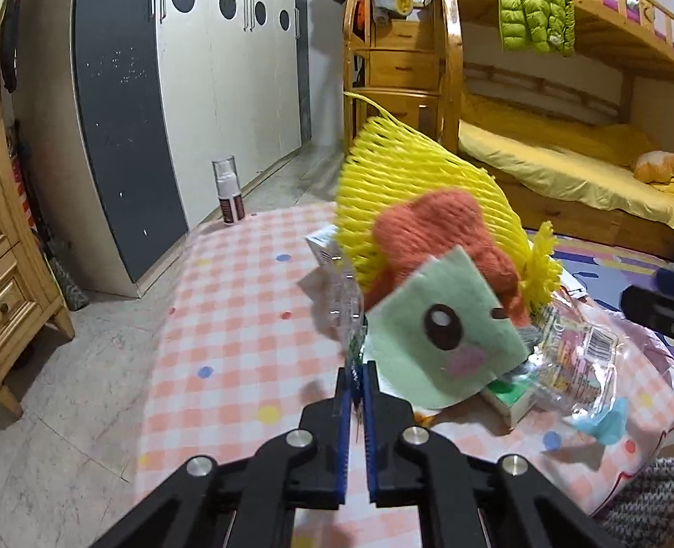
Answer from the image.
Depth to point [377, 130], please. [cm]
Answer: 24.4 cm
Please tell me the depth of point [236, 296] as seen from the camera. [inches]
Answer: 11.7 in
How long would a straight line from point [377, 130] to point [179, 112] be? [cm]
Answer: 118.8 cm
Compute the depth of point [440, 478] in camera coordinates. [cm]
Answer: 5.7 cm
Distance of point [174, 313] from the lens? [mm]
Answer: 283 mm
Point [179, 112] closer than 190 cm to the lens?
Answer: yes
